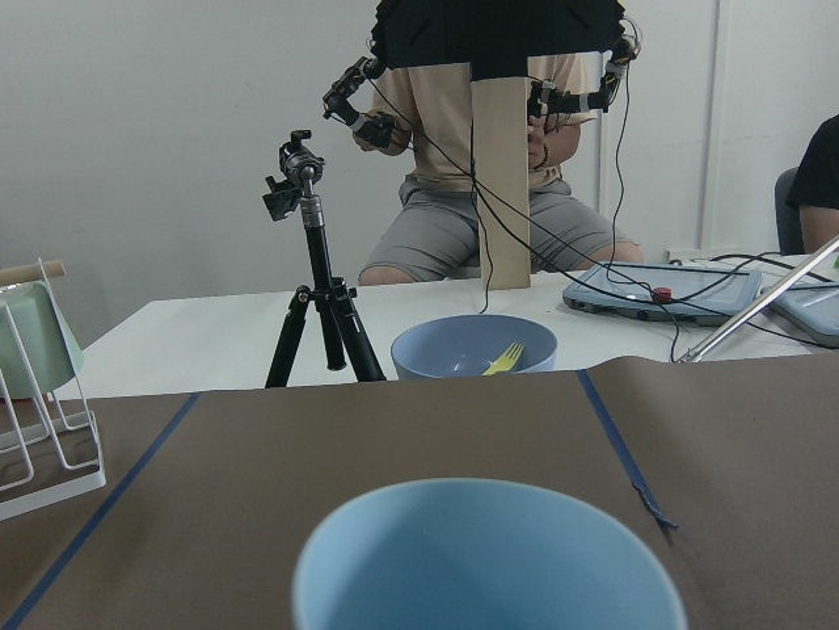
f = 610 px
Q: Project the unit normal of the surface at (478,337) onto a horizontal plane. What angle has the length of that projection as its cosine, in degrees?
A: 29 degrees.
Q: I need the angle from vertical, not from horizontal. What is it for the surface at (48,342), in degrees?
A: 2 degrees.
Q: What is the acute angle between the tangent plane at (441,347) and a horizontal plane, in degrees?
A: 62 degrees.
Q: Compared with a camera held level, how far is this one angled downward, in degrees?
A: 19 degrees.
